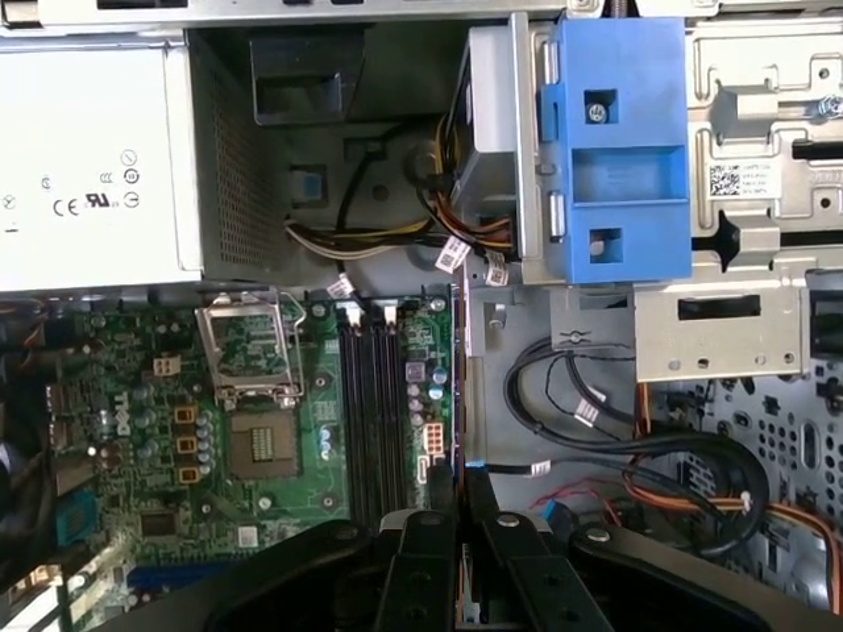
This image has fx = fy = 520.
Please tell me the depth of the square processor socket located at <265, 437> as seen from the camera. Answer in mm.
Looks like 317mm.
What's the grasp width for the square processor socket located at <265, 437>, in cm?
About 4.0cm across.
